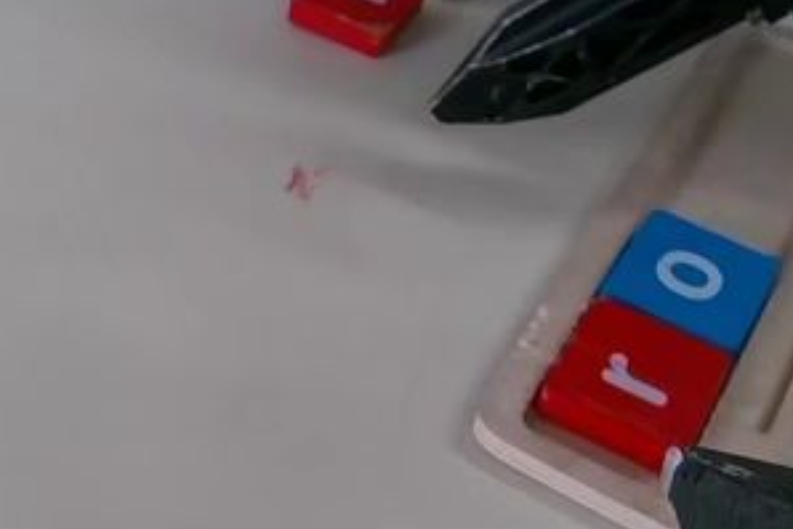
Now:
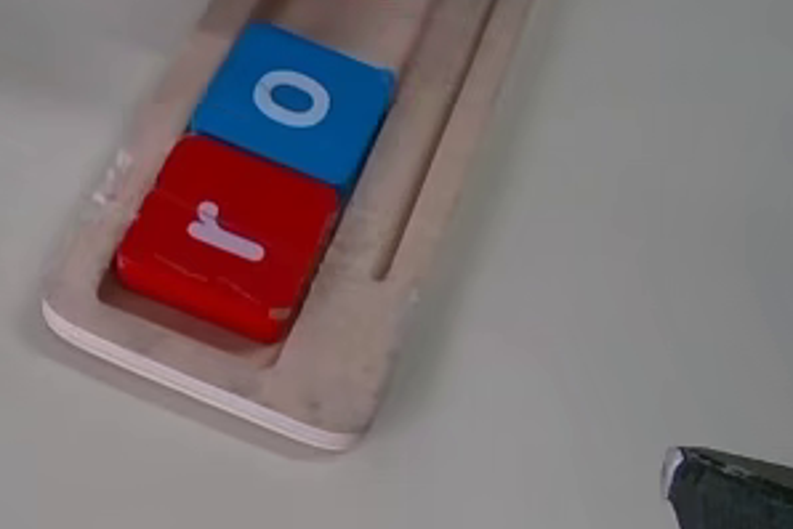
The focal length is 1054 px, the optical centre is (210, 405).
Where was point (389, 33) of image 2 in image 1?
[774, 225]
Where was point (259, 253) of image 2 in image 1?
[663, 399]
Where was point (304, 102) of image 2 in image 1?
[700, 278]
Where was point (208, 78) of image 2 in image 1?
[615, 253]
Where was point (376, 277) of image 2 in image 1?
[761, 429]
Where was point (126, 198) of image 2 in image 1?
[546, 344]
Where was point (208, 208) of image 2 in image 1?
[619, 359]
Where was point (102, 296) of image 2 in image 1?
[526, 421]
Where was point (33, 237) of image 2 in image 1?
[466, 370]
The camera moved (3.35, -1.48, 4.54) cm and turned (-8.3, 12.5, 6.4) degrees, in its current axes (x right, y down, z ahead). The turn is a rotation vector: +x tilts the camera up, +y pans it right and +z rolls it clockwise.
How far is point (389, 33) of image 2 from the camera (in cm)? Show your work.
Match in image 1: (774, 225)
Lens distortion: small
Corrected for the turn = (774, 225) rotated by (8.3, -12.5, -6.4) degrees = (491, 38)
Disparity in x = 491 - 389 = 102 px
Pixels from centre = 491 - 210 = 281 px
Depth = (focal length × move right - pixels from centre × move ahead) / disparity = (1054 × 3.35 - 281 × 4.54) / 102 = (3530.9 - 1275.74) / 102 = 2255.16 / 102 = 22.1 cm
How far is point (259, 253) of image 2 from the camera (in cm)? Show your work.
Match in image 1: (663, 399)
Lens distortion: small
Corrected for the turn = (663, 399) rotated by (8.3, -12.5, -6.4) degrees = (403, 215)
Disparity in x = 403 - 259 = 144 px
Pixels from centre = 403 - 210 = 193 px
Depth = (focal length × move right - pixels from centre × move ahead) / disparity = (1054 × 3.35 - 193 × 4.54) / 144 = (3530.9 - 876.22) / 144 = 2654.68 / 144 = 18.4 cm
